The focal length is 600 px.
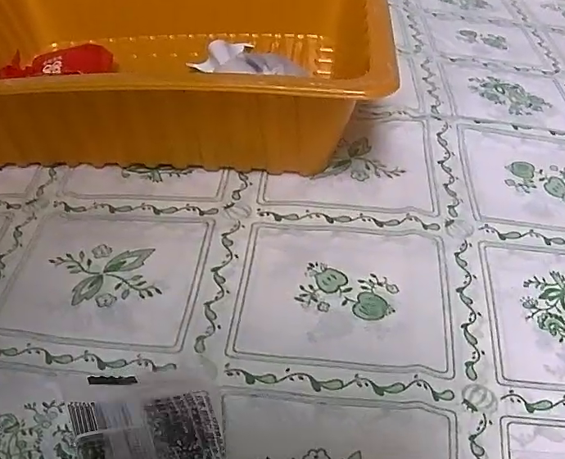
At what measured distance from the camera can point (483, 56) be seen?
40.3 cm

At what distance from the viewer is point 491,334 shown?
225 mm

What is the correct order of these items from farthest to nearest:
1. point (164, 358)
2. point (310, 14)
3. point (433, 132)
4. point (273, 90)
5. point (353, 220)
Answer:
point (310, 14), point (433, 132), point (353, 220), point (273, 90), point (164, 358)

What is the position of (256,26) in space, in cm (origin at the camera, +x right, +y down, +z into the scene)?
(-1.3, -14.2, 41.4)

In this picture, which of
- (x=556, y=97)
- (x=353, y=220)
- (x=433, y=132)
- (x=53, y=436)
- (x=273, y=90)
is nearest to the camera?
(x=53, y=436)

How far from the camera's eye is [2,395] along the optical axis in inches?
8.00

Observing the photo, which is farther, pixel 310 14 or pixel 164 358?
pixel 310 14

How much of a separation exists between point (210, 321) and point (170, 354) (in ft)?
0.07

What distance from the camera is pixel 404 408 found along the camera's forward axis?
0.658 feet

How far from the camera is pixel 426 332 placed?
8.89 inches

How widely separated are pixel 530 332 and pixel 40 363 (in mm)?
190

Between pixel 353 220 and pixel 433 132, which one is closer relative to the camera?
pixel 353 220

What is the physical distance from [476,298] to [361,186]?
0.266ft

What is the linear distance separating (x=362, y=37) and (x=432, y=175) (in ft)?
0.24

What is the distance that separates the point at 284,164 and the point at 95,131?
9.1cm

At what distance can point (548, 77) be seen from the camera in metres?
0.38

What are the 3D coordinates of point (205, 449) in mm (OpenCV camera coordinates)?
(-17, 51, 135)

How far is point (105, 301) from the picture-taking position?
23.8 cm

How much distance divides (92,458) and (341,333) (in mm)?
118

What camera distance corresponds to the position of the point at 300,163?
0.29m

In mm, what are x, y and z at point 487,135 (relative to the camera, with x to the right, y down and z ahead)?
(115, -55, 327)

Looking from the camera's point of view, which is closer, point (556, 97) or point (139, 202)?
point (139, 202)

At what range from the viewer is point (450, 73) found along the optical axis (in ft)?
1.25
